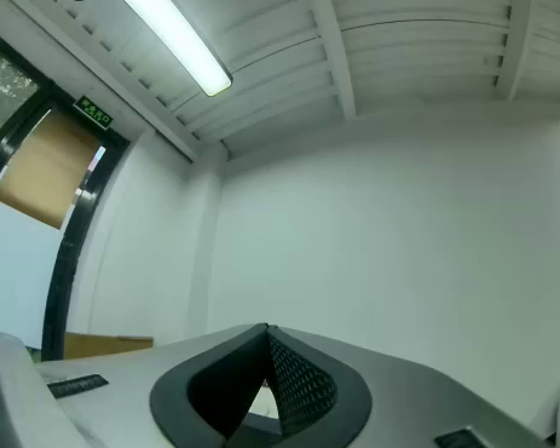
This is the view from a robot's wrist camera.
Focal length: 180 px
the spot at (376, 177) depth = 136.2 centimetres.
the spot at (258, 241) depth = 150.9 centimetres.
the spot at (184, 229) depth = 161.7 centimetres.
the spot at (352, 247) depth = 121.1 centimetres.
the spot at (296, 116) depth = 191.8 centimetres.
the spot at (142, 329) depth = 116.2 centimetres.
